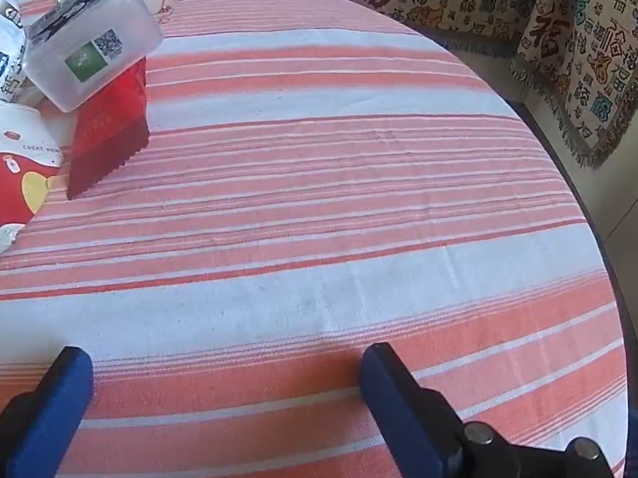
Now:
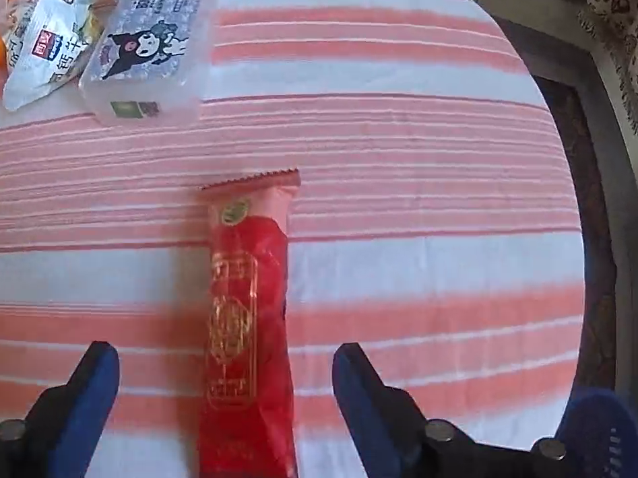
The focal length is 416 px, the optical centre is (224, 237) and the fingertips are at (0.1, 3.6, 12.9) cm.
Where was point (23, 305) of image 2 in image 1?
out of view
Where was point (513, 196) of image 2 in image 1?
[520, 197]
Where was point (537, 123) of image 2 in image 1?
[522, 132]
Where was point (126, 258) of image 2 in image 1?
[94, 302]
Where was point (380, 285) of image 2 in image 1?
[409, 303]
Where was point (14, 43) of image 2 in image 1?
out of view
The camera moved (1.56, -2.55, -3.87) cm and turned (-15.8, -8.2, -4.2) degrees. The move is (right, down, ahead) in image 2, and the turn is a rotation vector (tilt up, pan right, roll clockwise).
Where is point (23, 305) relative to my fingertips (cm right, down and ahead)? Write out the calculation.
Same point in image 1: out of view, so can't triangulate
Estimated depth: about 16.6 cm
Right of the camera: about -8.9 cm
Down from the camera: about 3.0 cm
Offset = (right, down, depth) - fingertips = (-8.9, 3.0, 16.6) - (0.1, 3.6, 12.9) = (-9.0, -0.6, 3.7) cm
Is that point where the fingertips would close? no
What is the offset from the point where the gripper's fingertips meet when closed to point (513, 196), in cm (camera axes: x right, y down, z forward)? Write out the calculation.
Same point in image 1: (520, 197)
Lens distortion: significant, but it mostly cancels in the depth
Corrected for the turn = (520, 197) rotated by (15.8, 8.2, 4.2) degrees = (653, 91)
Parallax in x = 653 - 513 = 140 px
Pixels from centre = 653 - 224 = 429 px
Depth = (focal length * move right - pixels from centre * move ahead) / parallax = (416 * 1.56 - 429 * (-3.87)) / 140 = (648.96 - (-1660.23)) / 140 = 2309.19 / 140 = 16.5 cm
Right of the camera: about 14.0 cm
Down from the camera: about -2.0 cm
Offset = (right, down, depth) - fingertips = (14.0, -2.0, 16.5) - (0.1, 3.6, 12.9) = (13.9, -5.6, 3.6) cm
Is that point where the fingertips would close? no
